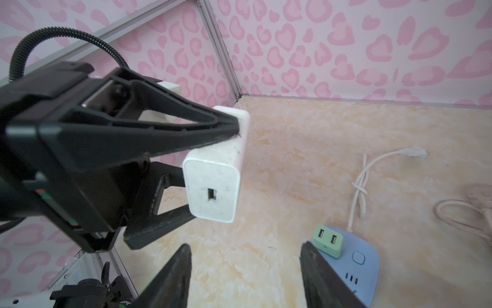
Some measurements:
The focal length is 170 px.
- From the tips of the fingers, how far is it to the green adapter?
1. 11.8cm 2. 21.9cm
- 2
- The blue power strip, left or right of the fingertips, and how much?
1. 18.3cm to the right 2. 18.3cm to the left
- 1
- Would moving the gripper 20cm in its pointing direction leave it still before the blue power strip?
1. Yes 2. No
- 2
